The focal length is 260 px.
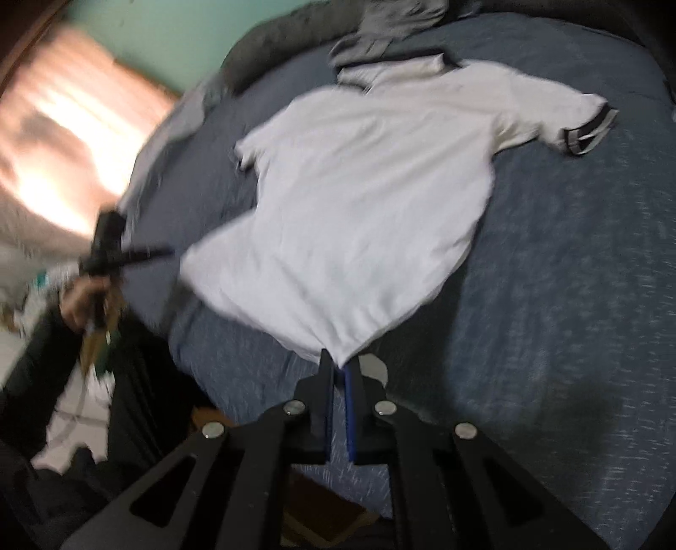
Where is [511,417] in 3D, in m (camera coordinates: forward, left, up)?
(0.132, -0.119, -0.086)

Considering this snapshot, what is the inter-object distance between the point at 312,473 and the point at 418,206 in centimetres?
26.1

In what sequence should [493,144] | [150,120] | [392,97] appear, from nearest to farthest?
[493,144] → [392,97] → [150,120]

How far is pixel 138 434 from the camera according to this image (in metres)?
0.31

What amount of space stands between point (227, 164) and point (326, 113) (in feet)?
0.88

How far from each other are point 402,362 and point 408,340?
0.69 inches

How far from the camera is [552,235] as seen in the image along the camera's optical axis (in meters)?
0.15

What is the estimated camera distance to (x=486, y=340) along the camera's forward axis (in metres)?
0.16

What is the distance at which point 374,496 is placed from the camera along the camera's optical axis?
0.16m

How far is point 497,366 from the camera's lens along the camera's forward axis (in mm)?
151

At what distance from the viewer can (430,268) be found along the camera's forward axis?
19.7 centimetres

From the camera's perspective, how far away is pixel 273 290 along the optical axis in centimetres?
25.5

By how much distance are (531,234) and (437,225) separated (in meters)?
0.08

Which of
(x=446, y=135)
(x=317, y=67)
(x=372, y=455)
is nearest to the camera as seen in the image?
(x=372, y=455)

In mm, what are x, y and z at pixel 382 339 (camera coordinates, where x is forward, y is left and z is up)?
(206, -37, -38)

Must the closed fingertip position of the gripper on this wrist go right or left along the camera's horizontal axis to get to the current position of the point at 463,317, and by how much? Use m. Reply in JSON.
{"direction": "right", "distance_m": 0.093}

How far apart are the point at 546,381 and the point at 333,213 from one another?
24.5cm

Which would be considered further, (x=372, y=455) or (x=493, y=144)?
(x=493, y=144)

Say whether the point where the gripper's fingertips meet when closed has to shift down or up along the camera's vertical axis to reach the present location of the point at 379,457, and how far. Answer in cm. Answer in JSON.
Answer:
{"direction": "down", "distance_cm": 1.9}

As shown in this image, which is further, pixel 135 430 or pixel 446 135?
pixel 135 430

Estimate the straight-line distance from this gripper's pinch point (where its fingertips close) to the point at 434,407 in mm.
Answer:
90

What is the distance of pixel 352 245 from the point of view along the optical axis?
0.791 feet

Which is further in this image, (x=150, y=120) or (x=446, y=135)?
(x=150, y=120)

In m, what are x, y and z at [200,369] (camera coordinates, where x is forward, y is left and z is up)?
(0.307, 0.186, -0.105)

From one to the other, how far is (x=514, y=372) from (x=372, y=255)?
152 millimetres

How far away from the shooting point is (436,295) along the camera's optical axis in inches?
7.58

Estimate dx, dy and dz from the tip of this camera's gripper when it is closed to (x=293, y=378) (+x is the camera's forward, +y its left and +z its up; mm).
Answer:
(101, 42, -43)
